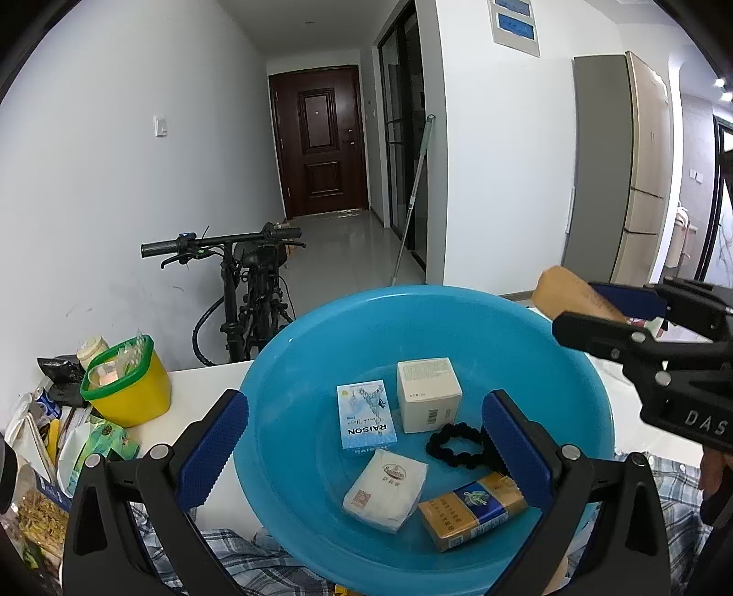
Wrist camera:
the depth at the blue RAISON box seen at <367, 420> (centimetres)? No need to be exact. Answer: About 28 centimetres from the camera.
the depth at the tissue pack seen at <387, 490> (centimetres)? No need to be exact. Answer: It's roughly 21 centimetres from the lens.
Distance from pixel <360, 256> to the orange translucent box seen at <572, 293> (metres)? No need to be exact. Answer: I'd say 2.52 metres.
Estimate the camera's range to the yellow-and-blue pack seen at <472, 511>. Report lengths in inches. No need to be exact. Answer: Estimated at 7 inches.
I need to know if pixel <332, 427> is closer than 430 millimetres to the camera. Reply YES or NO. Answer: YES
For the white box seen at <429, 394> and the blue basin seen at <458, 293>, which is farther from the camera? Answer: The blue basin is further away.
